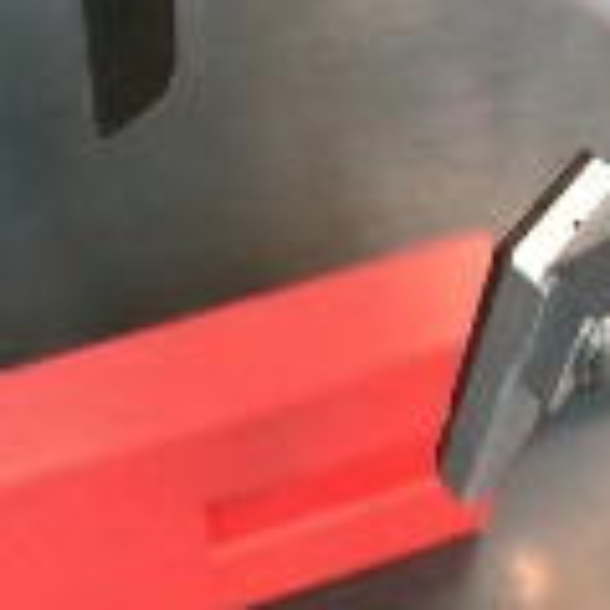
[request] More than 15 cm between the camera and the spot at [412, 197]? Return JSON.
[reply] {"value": true}
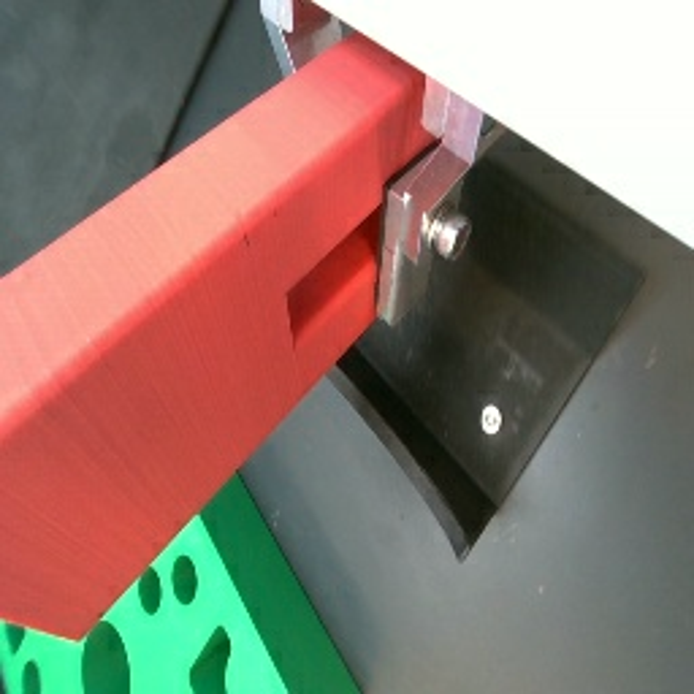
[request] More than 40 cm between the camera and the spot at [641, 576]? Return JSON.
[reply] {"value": false}
